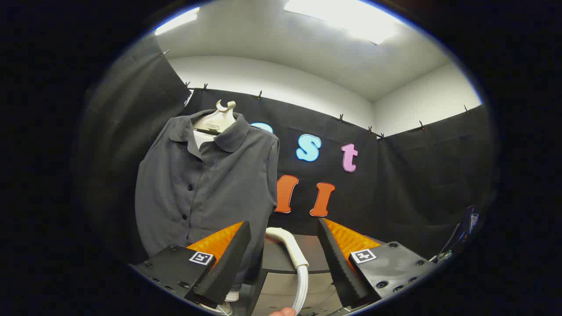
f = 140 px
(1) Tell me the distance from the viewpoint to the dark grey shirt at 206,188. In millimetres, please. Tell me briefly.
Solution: 337 mm, roughly.
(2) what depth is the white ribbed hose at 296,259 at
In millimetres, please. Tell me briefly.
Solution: The camera is 287 mm from the white ribbed hose at 296,259.
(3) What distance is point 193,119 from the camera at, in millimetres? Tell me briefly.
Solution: Estimated at 377 mm.
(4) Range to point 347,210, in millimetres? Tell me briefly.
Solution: Estimated at 1127 mm.
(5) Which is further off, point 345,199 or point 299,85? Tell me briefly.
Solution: Point 299,85, I'd say.
